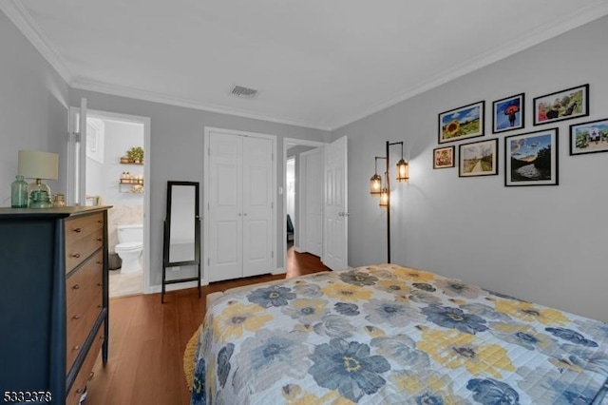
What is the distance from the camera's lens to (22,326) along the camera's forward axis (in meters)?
0.98

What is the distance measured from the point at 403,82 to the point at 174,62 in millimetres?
2443

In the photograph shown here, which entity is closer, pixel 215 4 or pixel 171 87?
pixel 215 4

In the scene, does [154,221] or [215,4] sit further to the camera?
[154,221]

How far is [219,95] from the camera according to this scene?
128 inches

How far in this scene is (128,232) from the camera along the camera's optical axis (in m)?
4.23

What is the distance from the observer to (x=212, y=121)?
3.59 m

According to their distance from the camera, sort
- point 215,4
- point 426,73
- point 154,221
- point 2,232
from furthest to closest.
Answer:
point 154,221 → point 426,73 → point 215,4 → point 2,232

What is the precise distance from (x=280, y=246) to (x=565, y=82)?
11.9 feet

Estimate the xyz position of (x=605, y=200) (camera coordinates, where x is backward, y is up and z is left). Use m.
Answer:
(-1.74, 0.02, -2.06)

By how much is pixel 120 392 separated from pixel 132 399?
0.13m

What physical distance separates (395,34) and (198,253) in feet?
10.5

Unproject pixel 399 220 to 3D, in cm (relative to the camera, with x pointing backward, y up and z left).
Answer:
(-323, -22, -121)

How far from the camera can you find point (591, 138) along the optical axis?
5.91 ft

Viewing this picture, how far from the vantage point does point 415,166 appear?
120 inches

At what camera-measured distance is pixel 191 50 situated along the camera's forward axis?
7.55 ft

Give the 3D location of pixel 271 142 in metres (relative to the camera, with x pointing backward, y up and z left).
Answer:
(-4.02, 0.95, 0.52)

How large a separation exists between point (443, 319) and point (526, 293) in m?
1.55

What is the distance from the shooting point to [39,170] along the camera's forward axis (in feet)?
5.34

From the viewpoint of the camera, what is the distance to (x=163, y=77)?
2.78m

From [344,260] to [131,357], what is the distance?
2.74 meters

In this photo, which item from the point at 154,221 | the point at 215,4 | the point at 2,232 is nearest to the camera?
the point at 2,232
